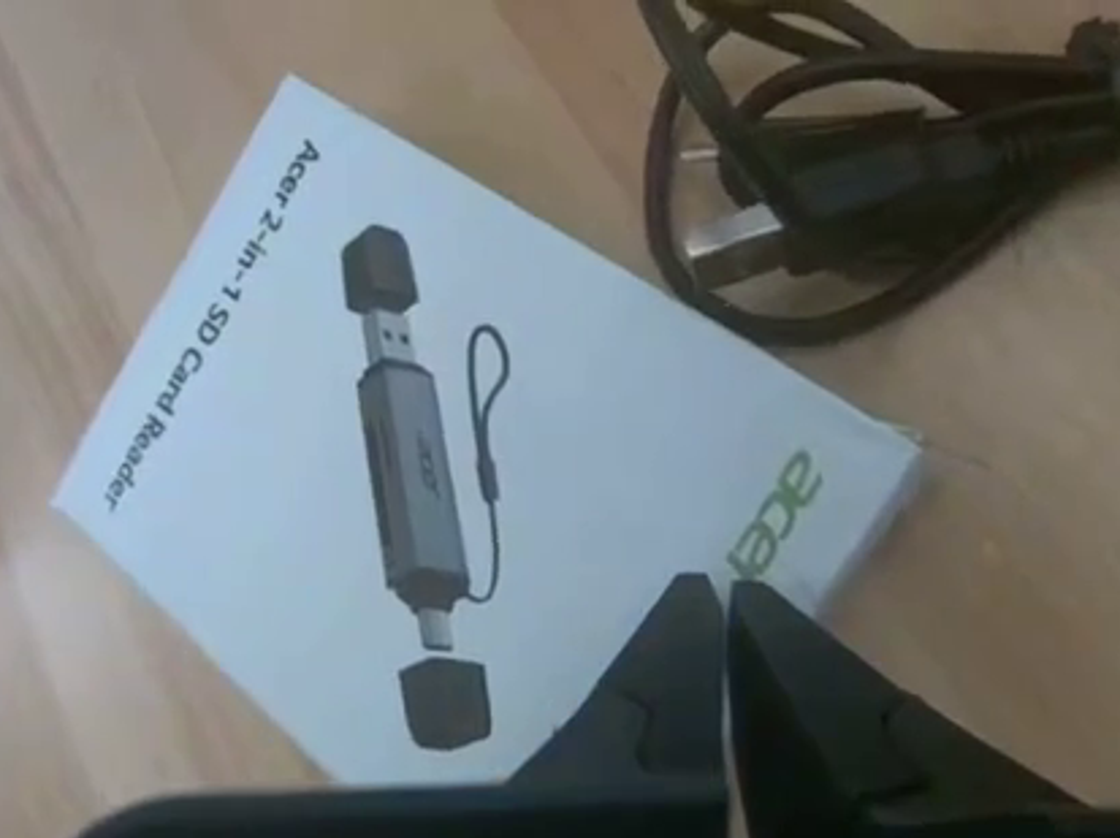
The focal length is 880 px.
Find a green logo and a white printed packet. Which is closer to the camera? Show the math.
Green logo: at (779, 503), depth: about 11.1 cm
White printed packet: at (340, 353), depth: about 13.5 cm
Compare the depths: 11.1 < 13.5
Answer: green logo
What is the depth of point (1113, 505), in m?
0.112
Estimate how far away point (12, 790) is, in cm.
17.0
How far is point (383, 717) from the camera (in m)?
0.127
